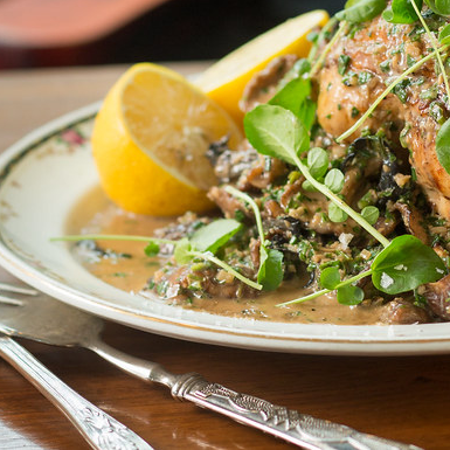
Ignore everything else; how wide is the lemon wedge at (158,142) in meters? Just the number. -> 0.05
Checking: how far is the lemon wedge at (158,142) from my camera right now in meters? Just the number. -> 0.63
